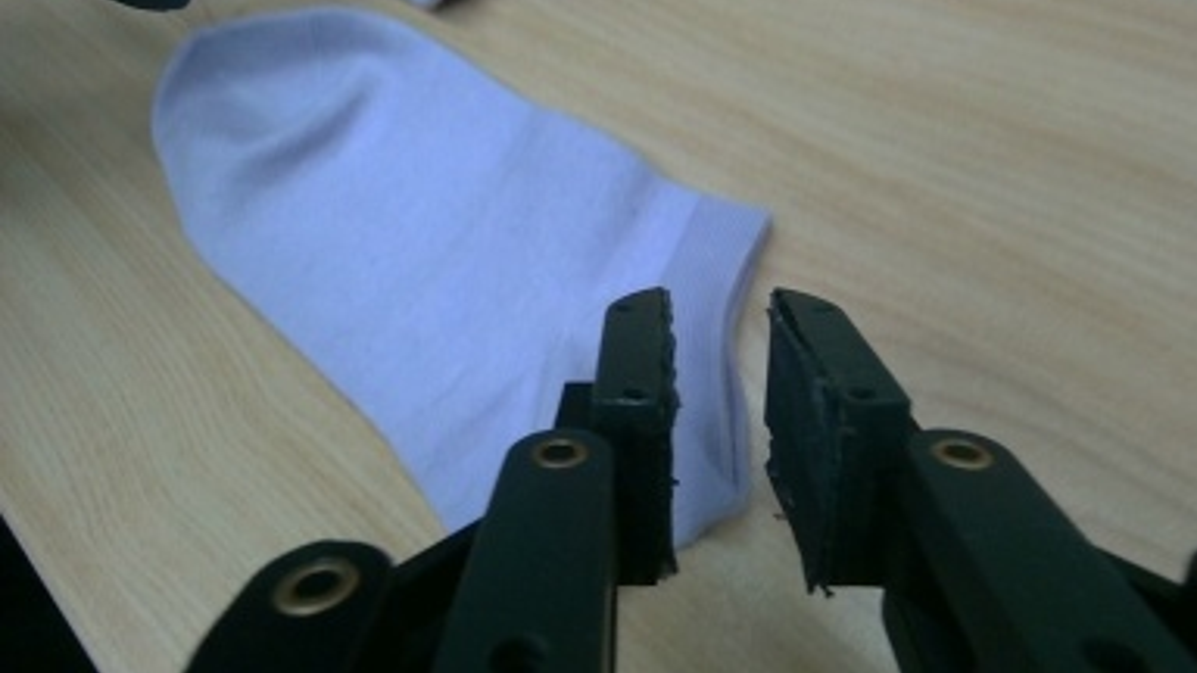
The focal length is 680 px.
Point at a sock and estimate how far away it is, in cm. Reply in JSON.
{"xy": [425, 219], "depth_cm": 16.4}
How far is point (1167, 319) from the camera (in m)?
0.13
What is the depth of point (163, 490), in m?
0.14
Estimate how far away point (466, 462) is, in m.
0.13
